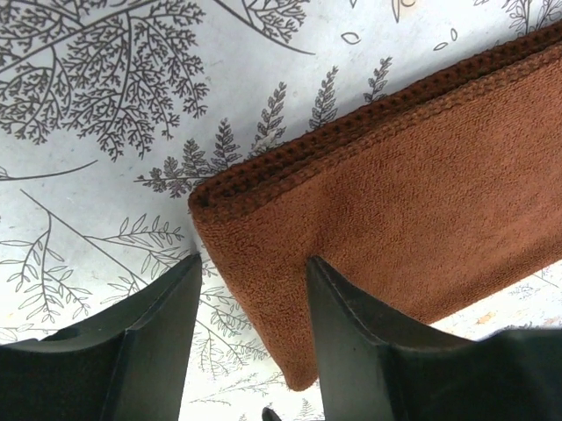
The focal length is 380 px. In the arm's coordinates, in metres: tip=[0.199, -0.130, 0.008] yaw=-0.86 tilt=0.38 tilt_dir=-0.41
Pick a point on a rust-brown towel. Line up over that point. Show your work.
Rust-brown towel: at (457, 184)
Spot straight below the gripper: (252, 263)
Error right in the picture: about 0.092 m
Error up in the picture: about 0.018 m
Picture right, in the arm's axes = (cos(yaw), sin(yaw)) = (cos(-0.86), sin(-0.86)) = (0.652, -0.758)
Picture up, in the arm's axes = (-sin(yaw), cos(yaw)) = (0.758, 0.652)
Move = error right * picture right + error up * picture up = 0.092 * (0.652, -0.758) + 0.018 * (0.758, 0.652) = (0.074, -0.058) m
Target = tip + move = (0.199, -0.130) + (0.074, -0.058) = (0.273, -0.188) m
Length of the move = sqrt(0.074^2 + (-0.058)^2) = 0.094 m
Lined up already (within 0.02 m)? 0.094 >= 0.02, so no
